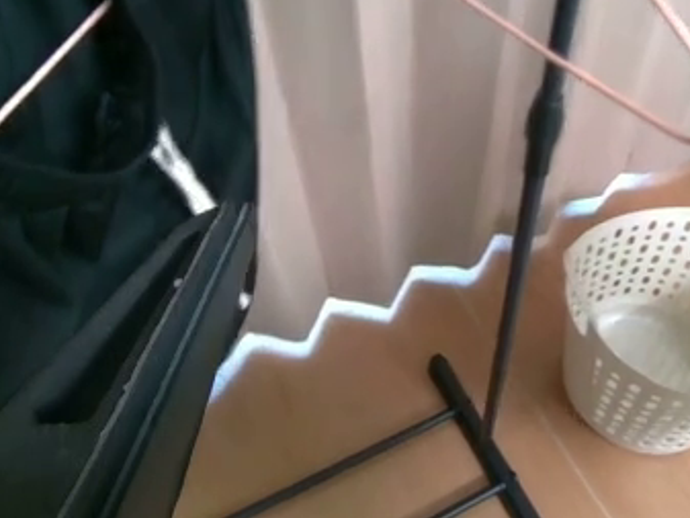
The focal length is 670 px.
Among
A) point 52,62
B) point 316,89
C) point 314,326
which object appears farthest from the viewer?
point 314,326

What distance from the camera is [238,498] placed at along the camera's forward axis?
1.260 metres

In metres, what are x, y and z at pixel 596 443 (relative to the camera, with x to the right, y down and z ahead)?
(0.484, 0.355, 1.237)

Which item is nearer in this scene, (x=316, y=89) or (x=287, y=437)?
(x=316, y=89)

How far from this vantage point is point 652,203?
1.573 meters

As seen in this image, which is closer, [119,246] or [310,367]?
[119,246]

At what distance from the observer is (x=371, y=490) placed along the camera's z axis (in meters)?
1.237

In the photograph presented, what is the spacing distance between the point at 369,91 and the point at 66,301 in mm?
678

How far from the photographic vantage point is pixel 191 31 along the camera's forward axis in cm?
52.0

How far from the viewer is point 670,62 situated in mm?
1269

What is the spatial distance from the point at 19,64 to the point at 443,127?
2.805ft

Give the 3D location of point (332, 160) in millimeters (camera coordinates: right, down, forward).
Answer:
(-15, -163, 1125)

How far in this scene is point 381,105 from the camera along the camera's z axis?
105.5cm

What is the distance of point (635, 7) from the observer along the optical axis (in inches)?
43.77

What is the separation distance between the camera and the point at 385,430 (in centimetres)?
130.1

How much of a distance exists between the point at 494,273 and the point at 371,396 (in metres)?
0.401

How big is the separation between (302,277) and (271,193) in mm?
250

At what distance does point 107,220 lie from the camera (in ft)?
1.458

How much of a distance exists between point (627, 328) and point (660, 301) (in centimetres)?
8.9

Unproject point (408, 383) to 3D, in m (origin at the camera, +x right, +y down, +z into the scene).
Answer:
(0.132, 0.251, 1.355)

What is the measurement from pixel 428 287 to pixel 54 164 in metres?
1.121

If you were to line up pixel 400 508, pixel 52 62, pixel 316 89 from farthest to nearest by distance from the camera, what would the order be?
pixel 400 508 → pixel 316 89 → pixel 52 62

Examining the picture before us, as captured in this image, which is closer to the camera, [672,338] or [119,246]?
[119,246]
